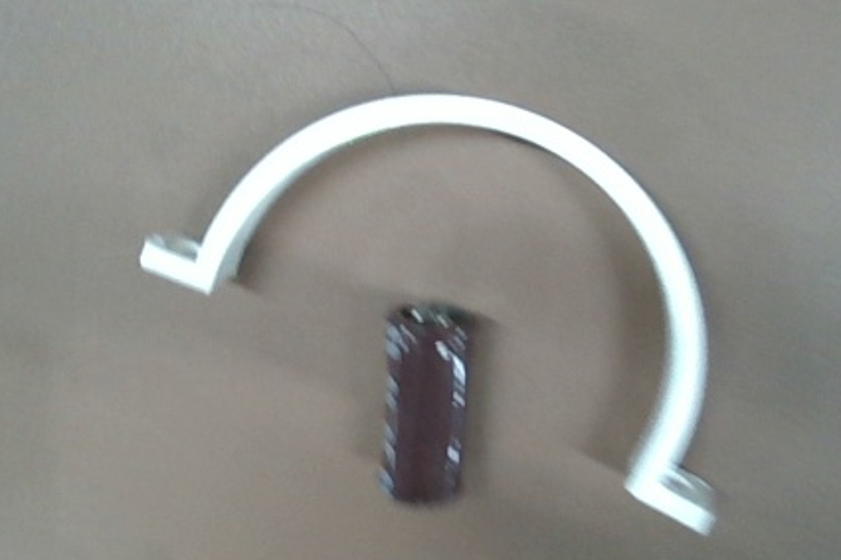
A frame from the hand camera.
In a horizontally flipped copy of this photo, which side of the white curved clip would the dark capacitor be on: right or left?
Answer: right
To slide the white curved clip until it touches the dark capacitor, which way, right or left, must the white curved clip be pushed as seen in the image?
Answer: left
